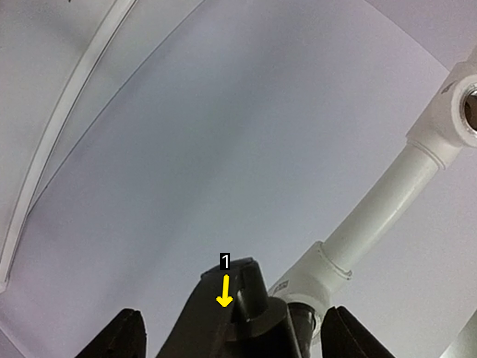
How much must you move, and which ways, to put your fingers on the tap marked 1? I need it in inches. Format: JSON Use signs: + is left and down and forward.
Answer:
{"left_in": 0.1, "down_in": -0.9, "forward_in": -0.4}
